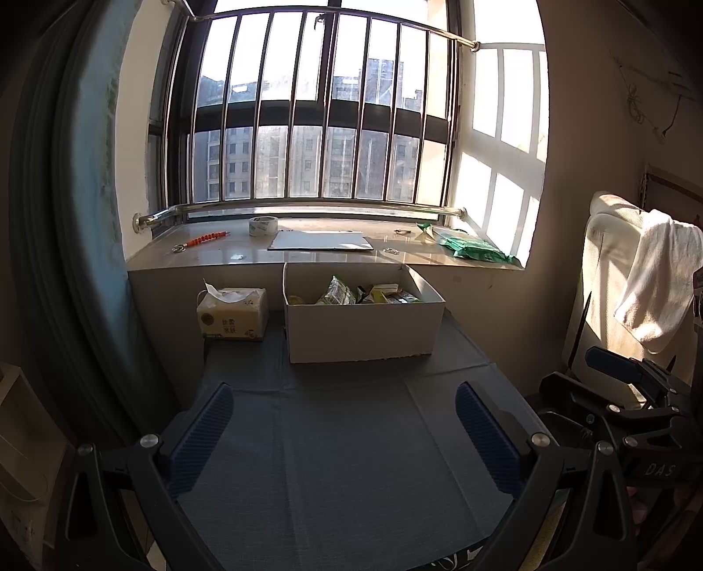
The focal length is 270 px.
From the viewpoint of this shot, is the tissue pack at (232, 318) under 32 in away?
yes

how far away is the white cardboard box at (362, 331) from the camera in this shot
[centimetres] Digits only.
46.6

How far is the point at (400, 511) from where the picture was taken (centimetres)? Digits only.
24.5

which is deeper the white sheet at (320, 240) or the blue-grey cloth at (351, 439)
white sheet

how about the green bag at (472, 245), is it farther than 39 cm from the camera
yes

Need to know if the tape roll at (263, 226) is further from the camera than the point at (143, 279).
yes

